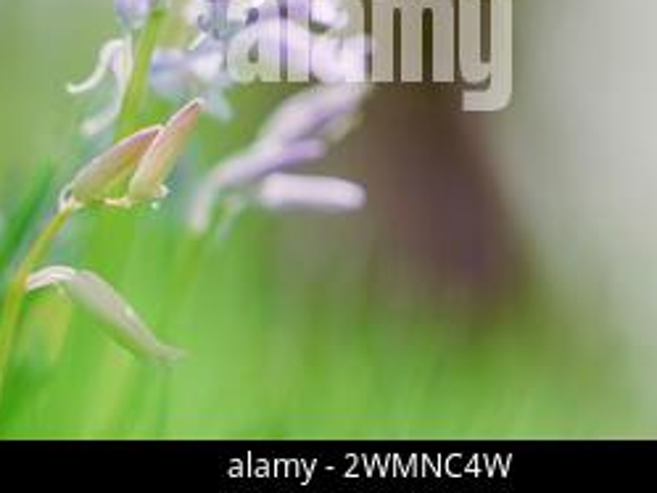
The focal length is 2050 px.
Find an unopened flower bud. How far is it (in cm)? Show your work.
Pixel: (162, 154)
Endpoints: (133, 201), (196, 98)
Apparent size = √((196 - 133)² + (201 - 98)²) = 121 px
True size ≈ 1.5 cm
Distance from the camera = focal length · true size / apparent size = 2050 · 1.5 / 121 = 25.4 cm
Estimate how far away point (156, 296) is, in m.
0.330
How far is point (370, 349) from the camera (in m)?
0.362
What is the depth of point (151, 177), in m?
0.254
